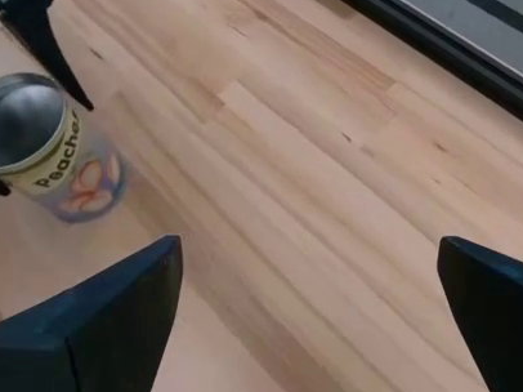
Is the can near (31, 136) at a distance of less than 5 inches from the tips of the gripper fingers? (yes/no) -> no
